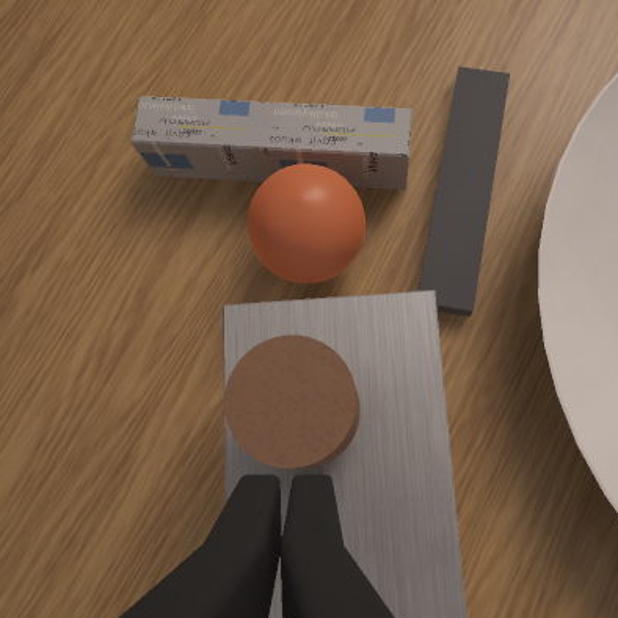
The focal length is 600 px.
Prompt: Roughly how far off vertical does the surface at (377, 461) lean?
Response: 90 deg

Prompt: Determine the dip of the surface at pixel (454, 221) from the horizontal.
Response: 0 deg

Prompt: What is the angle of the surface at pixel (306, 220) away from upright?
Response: 69 deg

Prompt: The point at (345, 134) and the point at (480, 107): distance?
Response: 6 cm

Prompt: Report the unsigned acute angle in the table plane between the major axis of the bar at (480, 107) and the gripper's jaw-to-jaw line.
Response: 79 deg

